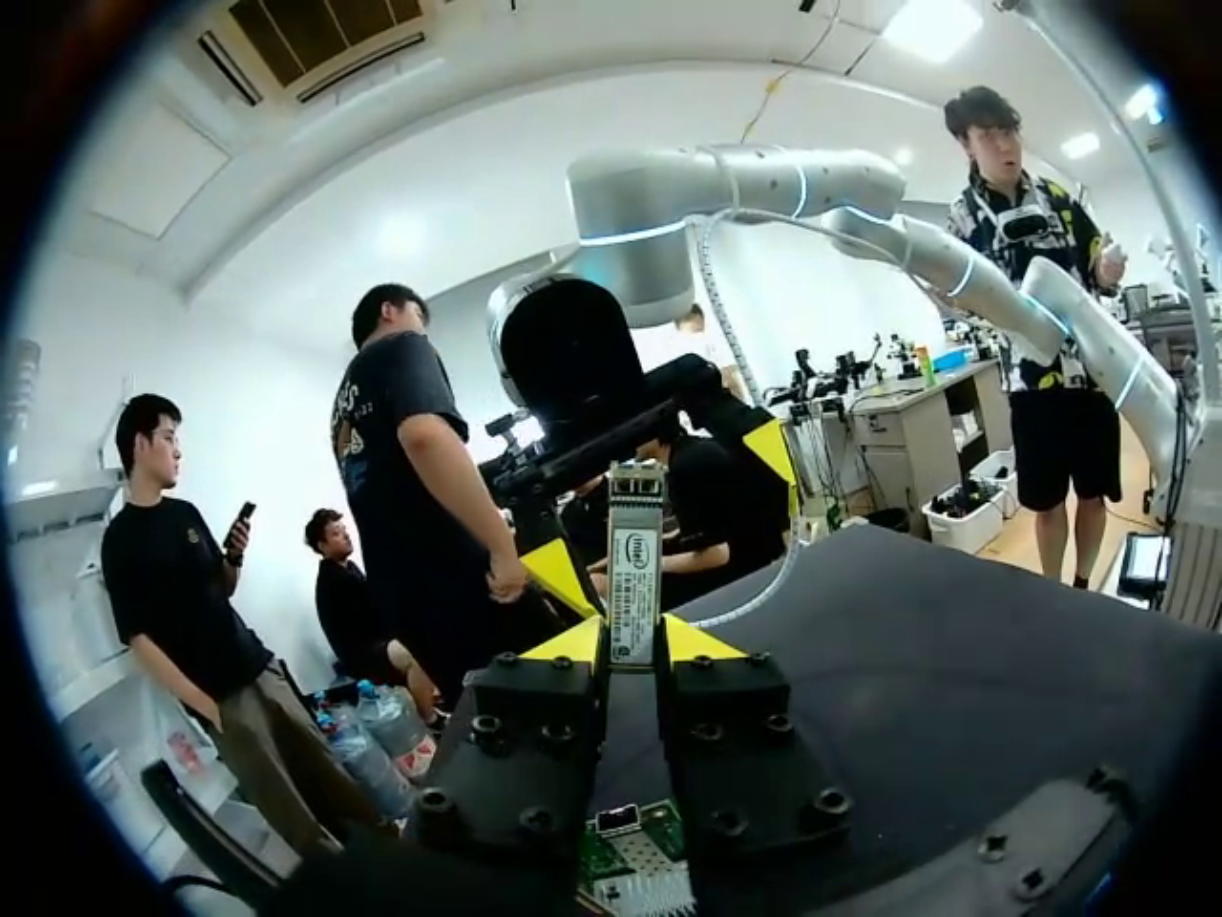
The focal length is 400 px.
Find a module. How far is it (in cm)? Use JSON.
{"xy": [634, 570], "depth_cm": 9.9}
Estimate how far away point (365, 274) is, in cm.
209.6
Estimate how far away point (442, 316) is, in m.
2.648
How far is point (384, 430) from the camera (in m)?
0.679
